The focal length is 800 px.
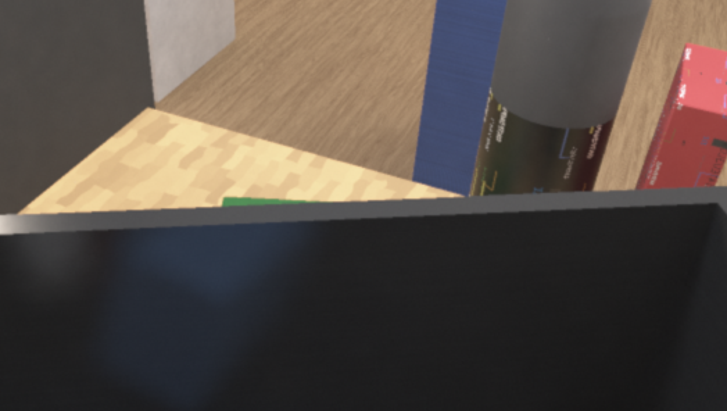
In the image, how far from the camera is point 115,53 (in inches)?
28.32

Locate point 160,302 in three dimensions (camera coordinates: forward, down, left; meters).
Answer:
(0.335, 0.041, 0.086)

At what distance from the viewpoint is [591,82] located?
1.640 feet

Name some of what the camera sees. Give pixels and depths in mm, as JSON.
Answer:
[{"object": "bottle", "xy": [565, 50], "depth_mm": 488}]

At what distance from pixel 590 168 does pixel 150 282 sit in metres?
0.335

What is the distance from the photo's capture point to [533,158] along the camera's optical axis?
537 millimetres

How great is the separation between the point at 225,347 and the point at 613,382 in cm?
20.7

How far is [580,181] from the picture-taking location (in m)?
0.552

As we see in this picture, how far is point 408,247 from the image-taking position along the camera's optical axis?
339 mm

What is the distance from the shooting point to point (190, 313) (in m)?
0.342

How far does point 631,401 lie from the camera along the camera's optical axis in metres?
0.434

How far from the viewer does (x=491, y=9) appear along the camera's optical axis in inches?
55.98

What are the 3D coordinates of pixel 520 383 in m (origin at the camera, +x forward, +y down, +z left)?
(0.410, 0.092, -0.081)
